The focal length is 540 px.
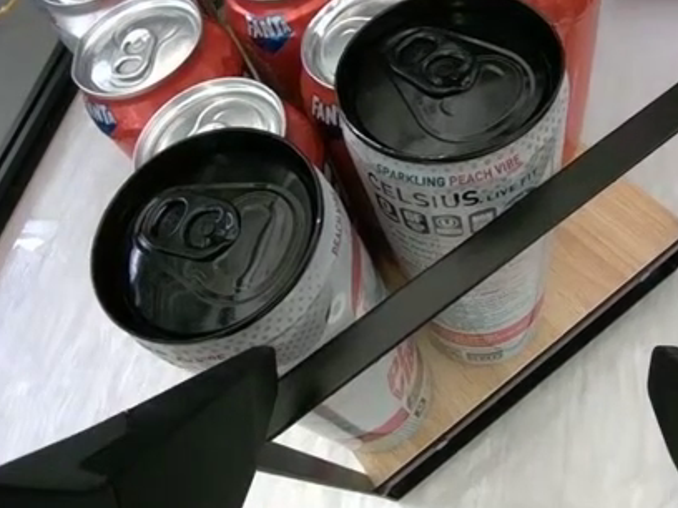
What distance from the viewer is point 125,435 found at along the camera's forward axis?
71 millimetres

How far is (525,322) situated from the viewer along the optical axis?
0.682 ft

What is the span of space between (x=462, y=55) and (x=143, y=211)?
8.5 centimetres

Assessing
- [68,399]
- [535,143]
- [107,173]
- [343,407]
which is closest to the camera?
[535,143]

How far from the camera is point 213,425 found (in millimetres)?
82

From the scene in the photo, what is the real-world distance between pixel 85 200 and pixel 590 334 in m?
0.368

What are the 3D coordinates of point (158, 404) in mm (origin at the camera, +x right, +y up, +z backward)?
(-26, -22, -81)

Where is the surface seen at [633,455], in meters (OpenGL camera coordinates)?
(0.145, -0.099, -0.243)

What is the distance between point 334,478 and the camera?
181 millimetres

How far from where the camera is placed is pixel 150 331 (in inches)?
4.64

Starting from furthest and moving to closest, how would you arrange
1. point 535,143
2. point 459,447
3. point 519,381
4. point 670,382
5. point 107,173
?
point 107,173 > point 459,447 > point 519,381 > point 535,143 > point 670,382

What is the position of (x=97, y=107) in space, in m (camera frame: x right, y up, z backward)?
(-0.091, 0.056, -0.219)

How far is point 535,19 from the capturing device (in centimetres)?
12.4

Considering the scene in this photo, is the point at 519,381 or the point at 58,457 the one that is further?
the point at 519,381

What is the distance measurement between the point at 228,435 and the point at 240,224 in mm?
51

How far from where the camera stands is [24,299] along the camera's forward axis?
0.400 metres

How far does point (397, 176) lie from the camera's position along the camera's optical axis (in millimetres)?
124

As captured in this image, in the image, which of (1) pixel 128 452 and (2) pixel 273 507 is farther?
(2) pixel 273 507

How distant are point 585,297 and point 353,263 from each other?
6.17 inches

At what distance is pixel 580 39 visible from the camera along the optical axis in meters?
0.200

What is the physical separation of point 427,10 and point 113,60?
5.38 inches

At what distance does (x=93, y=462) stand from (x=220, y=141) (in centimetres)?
8.6

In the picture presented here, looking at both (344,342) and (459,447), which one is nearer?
(344,342)
